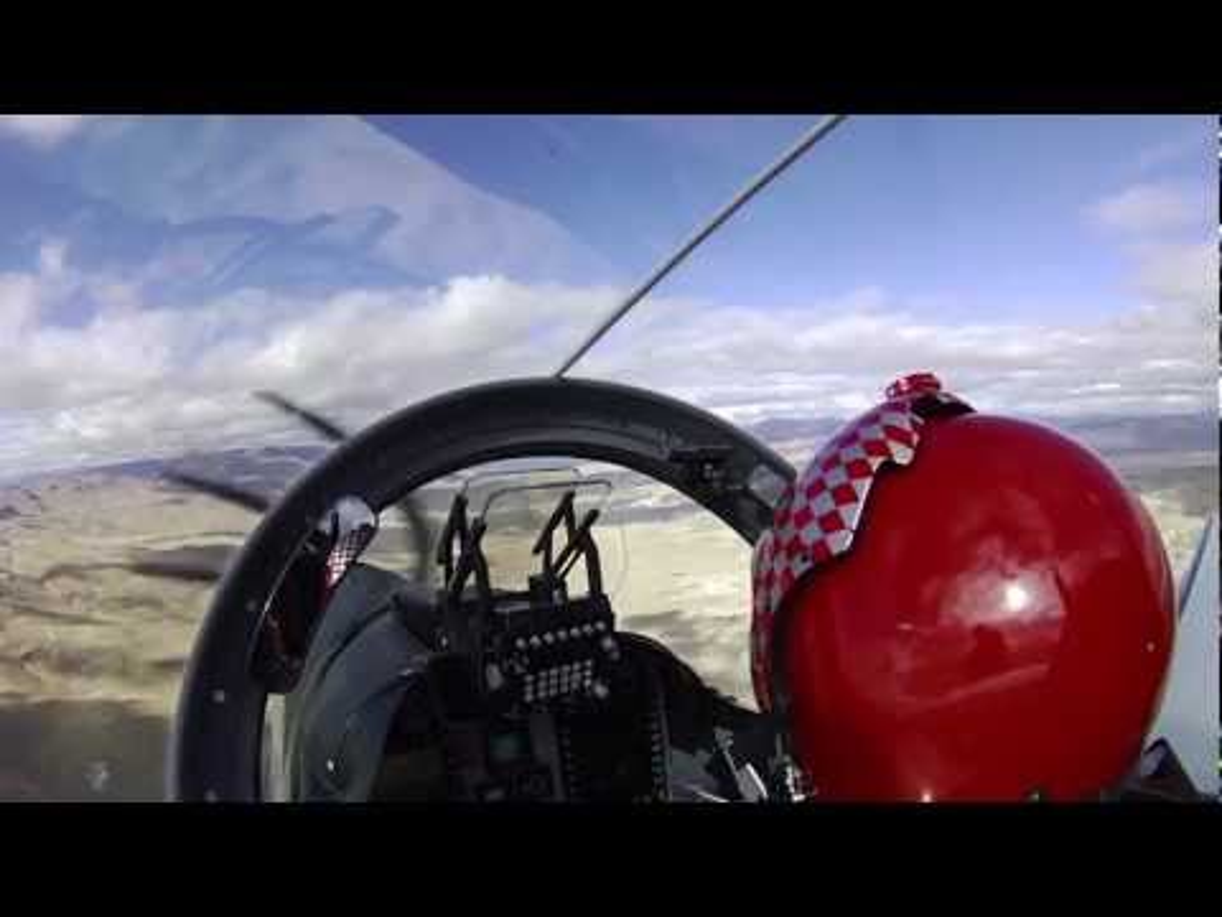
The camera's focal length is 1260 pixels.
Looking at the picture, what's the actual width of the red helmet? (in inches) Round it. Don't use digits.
Ten inches
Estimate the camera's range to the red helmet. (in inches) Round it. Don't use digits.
Thirty-one inches
